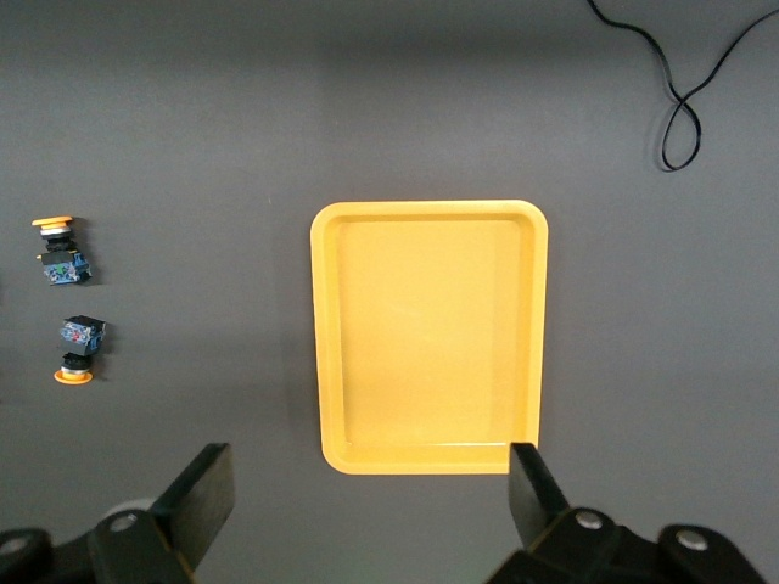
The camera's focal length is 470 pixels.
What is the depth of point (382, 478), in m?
0.62
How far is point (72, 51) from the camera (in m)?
0.53
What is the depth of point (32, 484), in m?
0.64
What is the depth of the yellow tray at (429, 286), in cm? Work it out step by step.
Actual size ≈ 33.4 cm
Opposite edges: (429, 202), (429, 472)
Size in pixels = 472 − 202 = 270 px
Distance = focal length × actual size / size in pixels = 470 × 33.4 / 270 = 58.1 cm
